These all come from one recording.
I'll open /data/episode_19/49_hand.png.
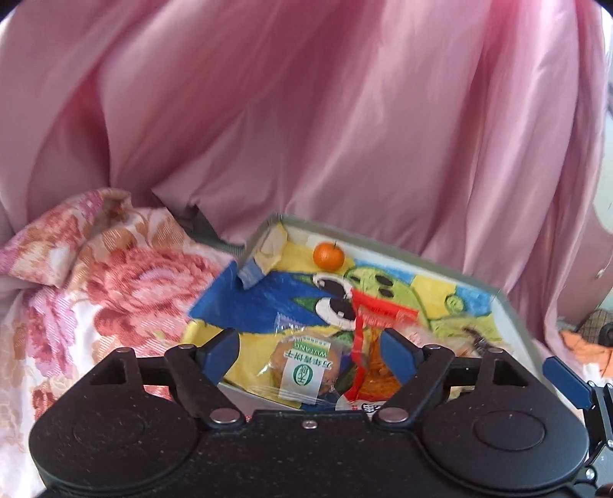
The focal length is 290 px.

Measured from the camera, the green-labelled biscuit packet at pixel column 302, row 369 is 7.2 in away.
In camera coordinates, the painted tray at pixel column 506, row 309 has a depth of 13.2 in.
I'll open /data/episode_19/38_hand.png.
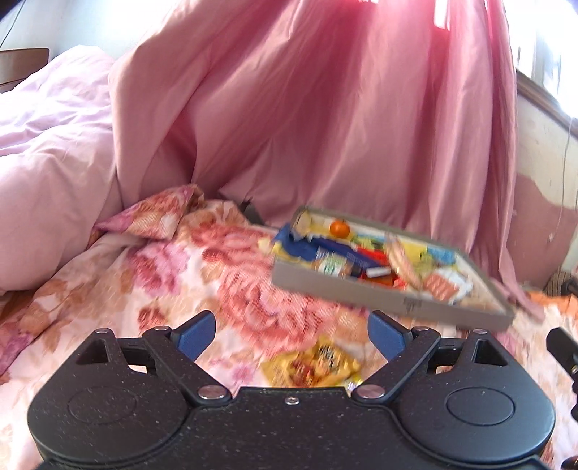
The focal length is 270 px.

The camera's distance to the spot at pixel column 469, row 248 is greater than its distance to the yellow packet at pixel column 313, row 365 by 9.1 in.
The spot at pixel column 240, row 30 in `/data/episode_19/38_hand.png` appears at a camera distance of 14.4 in.
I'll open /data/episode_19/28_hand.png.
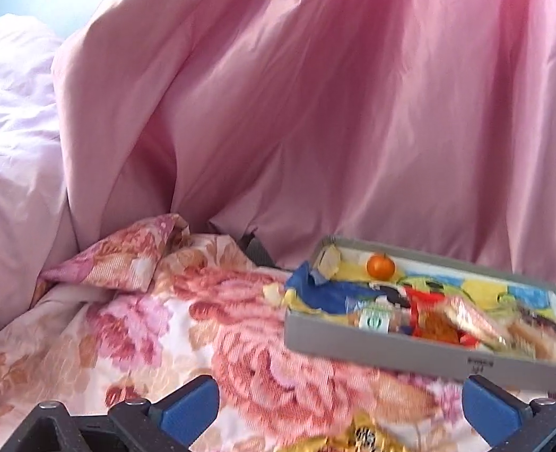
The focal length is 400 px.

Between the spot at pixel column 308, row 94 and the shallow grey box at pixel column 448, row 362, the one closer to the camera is the shallow grey box at pixel column 448, row 362.
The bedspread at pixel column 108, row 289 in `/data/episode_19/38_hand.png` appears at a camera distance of 11.8 in.
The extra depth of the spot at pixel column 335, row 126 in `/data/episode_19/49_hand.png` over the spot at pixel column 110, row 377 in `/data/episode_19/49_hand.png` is 10.6 in.
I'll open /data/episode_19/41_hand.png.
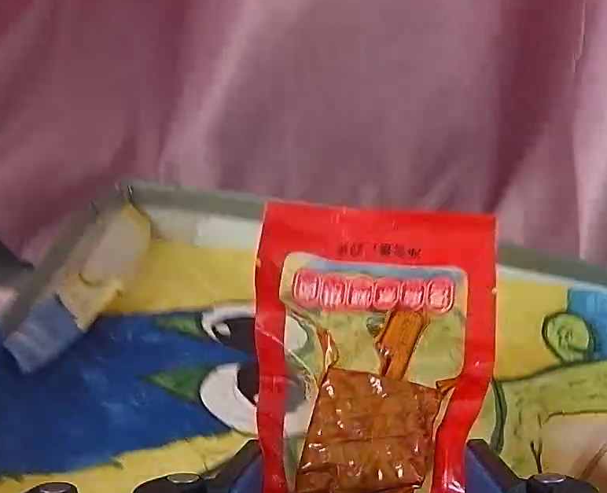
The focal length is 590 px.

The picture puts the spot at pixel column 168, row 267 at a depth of 12.1 in.
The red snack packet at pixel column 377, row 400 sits 5.8 in from the camera.
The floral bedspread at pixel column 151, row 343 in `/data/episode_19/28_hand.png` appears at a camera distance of 13.7 in.
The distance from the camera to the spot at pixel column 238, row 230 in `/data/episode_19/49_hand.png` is 14.8 in.
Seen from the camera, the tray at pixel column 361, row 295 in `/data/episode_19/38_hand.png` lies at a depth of 11.6 in.
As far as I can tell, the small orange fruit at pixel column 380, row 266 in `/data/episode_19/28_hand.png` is 19.1 in from the camera.
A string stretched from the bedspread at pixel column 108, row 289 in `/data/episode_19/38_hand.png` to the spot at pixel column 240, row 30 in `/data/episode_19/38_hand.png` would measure 18.9 in.
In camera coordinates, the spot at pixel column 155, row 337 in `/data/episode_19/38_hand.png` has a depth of 3.3 in.
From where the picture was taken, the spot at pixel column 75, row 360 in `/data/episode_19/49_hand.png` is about 6.5 in away.
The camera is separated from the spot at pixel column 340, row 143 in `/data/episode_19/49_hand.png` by 13.6 in.
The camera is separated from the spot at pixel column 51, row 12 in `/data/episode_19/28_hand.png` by 28.2 in.
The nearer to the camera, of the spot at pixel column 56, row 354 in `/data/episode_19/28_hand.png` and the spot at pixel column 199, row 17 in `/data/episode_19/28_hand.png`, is the spot at pixel column 56, row 354 in `/data/episode_19/28_hand.png`.
